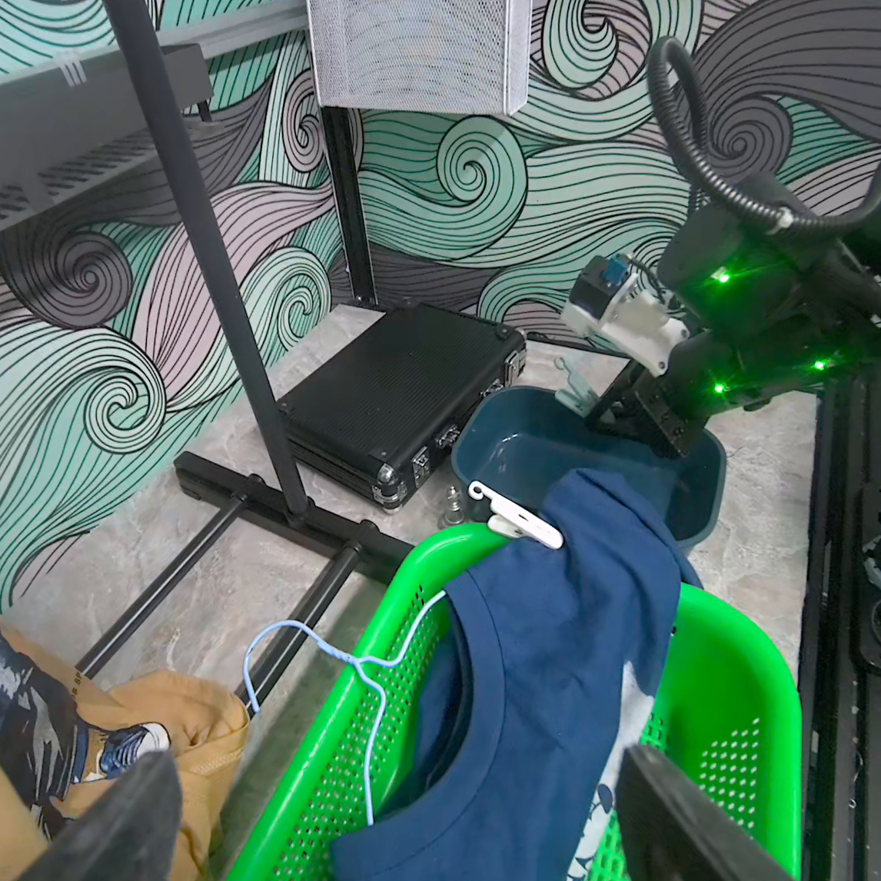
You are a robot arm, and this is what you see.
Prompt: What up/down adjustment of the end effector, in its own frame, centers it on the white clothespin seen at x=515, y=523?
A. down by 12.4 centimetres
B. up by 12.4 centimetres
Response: A

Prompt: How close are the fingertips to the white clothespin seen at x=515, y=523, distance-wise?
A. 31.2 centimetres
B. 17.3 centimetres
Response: A

